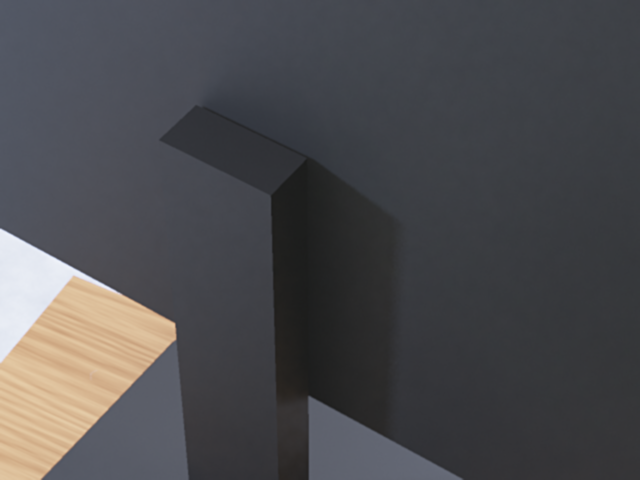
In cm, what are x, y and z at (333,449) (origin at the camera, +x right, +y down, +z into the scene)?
(0.7, 11.0, 95.9)

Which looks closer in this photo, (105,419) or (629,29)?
(629,29)

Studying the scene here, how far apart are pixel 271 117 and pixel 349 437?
28.8 cm

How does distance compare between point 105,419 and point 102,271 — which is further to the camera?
point 105,419

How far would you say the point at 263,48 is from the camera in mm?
698

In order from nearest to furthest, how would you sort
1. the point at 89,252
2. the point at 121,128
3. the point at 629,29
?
the point at 629,29 < the point at 121,128 < the point at 89,252

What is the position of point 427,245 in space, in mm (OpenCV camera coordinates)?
(42, 2, 715)

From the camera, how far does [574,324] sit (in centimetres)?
69.3

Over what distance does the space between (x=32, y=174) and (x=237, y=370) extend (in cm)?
14.2

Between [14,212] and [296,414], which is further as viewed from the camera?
[14,212]

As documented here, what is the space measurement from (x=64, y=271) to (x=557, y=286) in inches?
62.23

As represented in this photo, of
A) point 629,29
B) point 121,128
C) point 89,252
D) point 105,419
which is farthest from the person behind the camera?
point 105,419

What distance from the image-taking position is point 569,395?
0.722m

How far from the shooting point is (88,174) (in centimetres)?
82.8

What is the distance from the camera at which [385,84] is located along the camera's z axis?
2.197ft

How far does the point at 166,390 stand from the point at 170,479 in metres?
0.059

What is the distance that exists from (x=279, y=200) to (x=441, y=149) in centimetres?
7.7

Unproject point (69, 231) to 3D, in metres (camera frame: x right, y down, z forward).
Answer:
(-0.120, -0.004, 0.870)

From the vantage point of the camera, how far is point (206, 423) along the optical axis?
85.3 cm

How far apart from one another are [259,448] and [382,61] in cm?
24.4

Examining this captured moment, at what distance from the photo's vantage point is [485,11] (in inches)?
24.26

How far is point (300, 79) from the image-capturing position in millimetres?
697

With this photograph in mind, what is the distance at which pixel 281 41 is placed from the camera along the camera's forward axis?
0.689 metres
